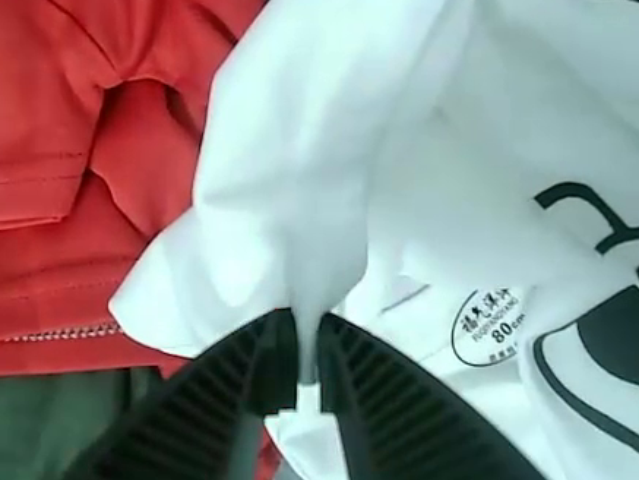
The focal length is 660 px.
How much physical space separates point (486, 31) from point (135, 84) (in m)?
0.10

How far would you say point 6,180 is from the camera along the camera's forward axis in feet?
0.58

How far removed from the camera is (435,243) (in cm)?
16.5

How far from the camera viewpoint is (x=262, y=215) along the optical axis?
146 mm

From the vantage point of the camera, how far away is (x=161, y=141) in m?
0.19

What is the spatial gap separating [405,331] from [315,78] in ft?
0.25

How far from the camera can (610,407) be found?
16.2cm

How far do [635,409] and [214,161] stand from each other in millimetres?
116

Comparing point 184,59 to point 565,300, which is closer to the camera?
point 565,300

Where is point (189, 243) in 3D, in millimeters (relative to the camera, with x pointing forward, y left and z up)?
(157, 31, -1)

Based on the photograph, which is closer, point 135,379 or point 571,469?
point 571,469

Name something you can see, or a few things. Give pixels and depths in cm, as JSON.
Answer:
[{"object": "red shirt", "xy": [9, 81], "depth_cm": 18.0}, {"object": "white shirt", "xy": [490, 155], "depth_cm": 16.4}]

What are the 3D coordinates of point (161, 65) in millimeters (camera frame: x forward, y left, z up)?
(186, 44, 49)

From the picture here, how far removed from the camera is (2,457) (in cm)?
18.7

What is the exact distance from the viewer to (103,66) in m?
0.18

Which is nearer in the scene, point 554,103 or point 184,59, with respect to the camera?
point 554,103

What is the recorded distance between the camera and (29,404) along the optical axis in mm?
185

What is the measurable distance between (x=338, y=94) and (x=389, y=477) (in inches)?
3.30
